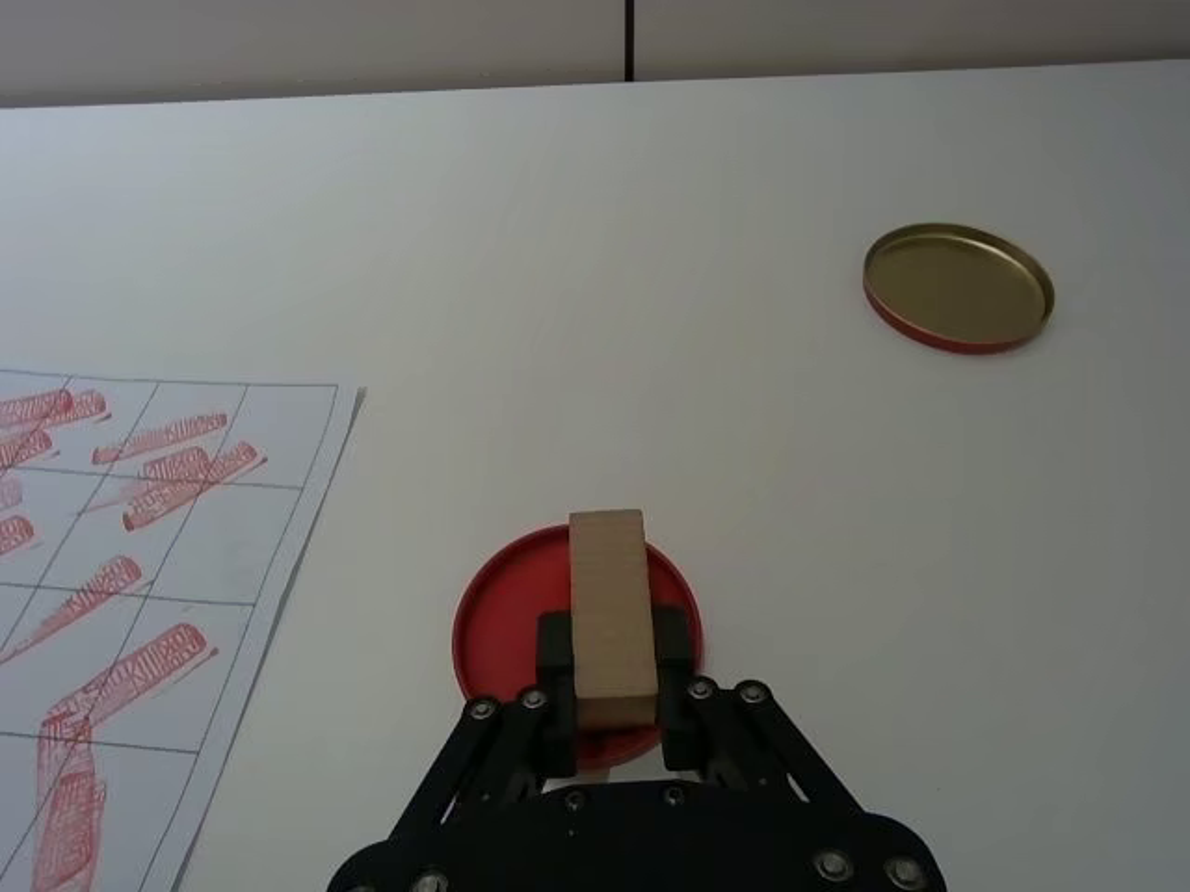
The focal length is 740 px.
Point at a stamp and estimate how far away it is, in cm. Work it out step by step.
Pixel: (608, 577)
Edge pixels: (607, 512), (618, 729)
Apparent size = √((618 - 607)² + (729 - 512)²) = 217 px
True size ≈ 4.9 cm
Distance = focal length × true size / apparent size = 740 × 4.9 / 217 = 16.7 cm
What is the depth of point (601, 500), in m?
0.227
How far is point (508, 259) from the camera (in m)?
0.290
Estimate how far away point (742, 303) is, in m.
0.276
